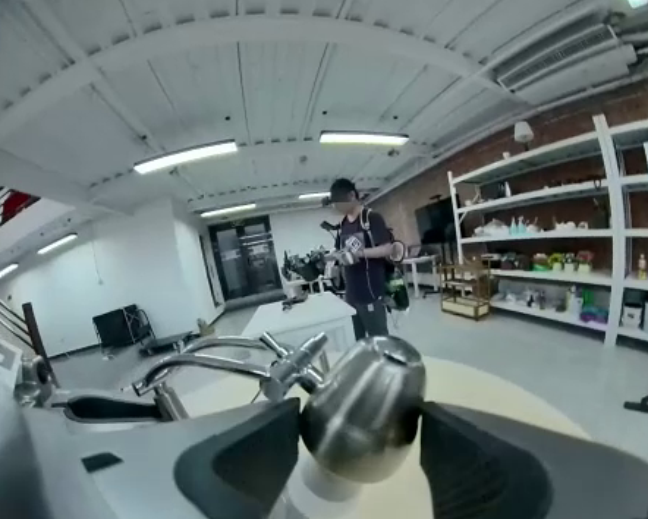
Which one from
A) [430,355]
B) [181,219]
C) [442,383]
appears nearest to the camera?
[442,383]

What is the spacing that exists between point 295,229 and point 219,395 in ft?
17.92

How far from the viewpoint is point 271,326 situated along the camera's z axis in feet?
3.76

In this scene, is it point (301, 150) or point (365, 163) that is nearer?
point (301, 150)

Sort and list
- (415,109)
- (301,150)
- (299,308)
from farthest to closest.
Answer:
(301,150) → (415,109) → (299,308)

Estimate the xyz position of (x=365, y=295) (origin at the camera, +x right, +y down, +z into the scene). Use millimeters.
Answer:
(309, 266, 1599)

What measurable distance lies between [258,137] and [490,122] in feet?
11.08

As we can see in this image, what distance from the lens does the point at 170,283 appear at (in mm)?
4050

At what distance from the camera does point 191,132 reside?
8.246ft

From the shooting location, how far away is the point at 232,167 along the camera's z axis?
12.556 feet

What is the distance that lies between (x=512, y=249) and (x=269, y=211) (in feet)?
17.58

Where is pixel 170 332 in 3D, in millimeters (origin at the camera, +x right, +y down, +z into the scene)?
(-3139, 1342, 3963)

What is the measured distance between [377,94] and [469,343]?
306.3 cm

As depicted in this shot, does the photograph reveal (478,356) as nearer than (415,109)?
Yes

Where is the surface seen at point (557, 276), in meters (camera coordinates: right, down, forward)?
(2.410, 0.084, 1.524)

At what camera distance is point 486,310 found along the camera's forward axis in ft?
7.55

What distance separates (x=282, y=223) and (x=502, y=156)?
4949mm

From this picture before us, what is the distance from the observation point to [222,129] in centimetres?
265.2

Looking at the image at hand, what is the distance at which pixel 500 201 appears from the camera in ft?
6.87

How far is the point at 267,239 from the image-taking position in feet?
18.94

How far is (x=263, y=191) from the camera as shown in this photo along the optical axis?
5.26 metres

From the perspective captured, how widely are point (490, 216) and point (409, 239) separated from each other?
2.46m

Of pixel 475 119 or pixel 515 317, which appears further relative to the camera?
pixel 475 119
